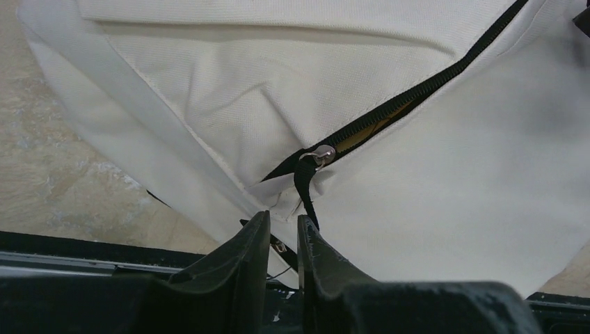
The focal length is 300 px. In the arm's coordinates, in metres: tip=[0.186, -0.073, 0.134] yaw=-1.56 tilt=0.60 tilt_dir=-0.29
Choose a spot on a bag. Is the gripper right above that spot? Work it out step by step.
Bag: pixel (417, 97)
Spot straight below the gripper: (275, 195)
Gap right in the picture ≈ 0.072 m
Gap up in the picture ≈ 0.057 m
Picture right, in the arm's axes = (cos(yaw), sin(yaw)) = (cos(-1.56), sin(-1.56)) = (0.011, -1.000)
Picture up, in the arm's axes = (-sin(yaw), cos(yaw)) = (1.000, 0.011)
Move = gap right * picture right + gap up * picture up = 0.072 * (0.011, -1.000) + 0.057 * (1.000, 0.011) = (0.058, -0.071) m
New position = tip + move = (0.186, -0.073) + (0.058, -0.071) = (0.244, -0.144) m
Length of the move = sqrt(0.058^2 + (-0.071)^2) = 0.092 m
Lined up (within 0.02 m)? 0.092 >= 0.02, so no
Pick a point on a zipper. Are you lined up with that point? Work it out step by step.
Zipper: pixel (396, 108)
Spot straight below the gripper: (275, 195)
Gap right in the picture ≈ 0.060 m
Gap up in the picture ≈ 0.052 m
Picture right, in the arm's axes = (cos(yaw), sin(yaw)) = (cos(-1.56), sin(-1.56)) = (0.011, -1.000)
Picture up, in the arm's axes = (-sin(yaw), cos(yaw)) = (1.000, 0.011)
Move = gap right * picture right + gap up * picture up = 0.060 * (0.011, -1.000) + 0.052 * (1.000, 0.011) = (0.053, -0.059) m
New position = tip + move = (0.186, -0.073) + (0.053, -0.059) = (0.239, -0.132) m
Length of the move = sqrt(0.053^2 + (-0.059)^2) = 0.079 m
Lined up (within 0.02 m)? 0.079 >= 0.02, so no
